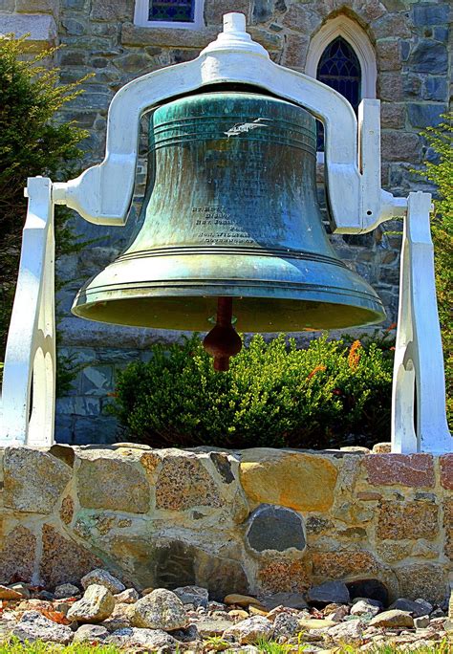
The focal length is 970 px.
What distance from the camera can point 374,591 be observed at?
3.62 m

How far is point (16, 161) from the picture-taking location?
7086 mm

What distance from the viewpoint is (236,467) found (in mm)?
3625

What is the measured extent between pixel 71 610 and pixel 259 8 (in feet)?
24.1

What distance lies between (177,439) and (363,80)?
14.7ft

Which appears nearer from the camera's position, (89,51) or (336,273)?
(336,273)

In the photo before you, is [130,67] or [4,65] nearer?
[4,65]

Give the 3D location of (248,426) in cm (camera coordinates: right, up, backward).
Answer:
(15, -70, -683)

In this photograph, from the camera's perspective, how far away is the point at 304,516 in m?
3.63

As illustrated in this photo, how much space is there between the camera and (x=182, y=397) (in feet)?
23.0

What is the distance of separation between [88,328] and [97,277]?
489 cm

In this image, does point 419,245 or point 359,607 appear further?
point 419,245

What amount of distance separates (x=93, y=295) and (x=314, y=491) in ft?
3.72

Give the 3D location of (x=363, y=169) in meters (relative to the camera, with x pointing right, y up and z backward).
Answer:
(0.59, 0.67, -4.14)

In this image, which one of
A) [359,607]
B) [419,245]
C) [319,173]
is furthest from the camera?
[319,173]

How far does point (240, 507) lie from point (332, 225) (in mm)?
1267

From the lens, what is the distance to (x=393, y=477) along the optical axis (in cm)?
364

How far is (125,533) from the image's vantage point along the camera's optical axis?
11.7 feet

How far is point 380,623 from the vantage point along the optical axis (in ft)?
10.7

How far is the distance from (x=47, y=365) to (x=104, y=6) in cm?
578

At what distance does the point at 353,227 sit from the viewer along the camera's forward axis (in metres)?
4.09

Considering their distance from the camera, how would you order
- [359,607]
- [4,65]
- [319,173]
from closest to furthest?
1. [359,607]
2. [4,65]
3. [319,173]

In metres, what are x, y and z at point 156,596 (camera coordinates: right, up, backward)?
(-0.22, -0.85, -3.07)
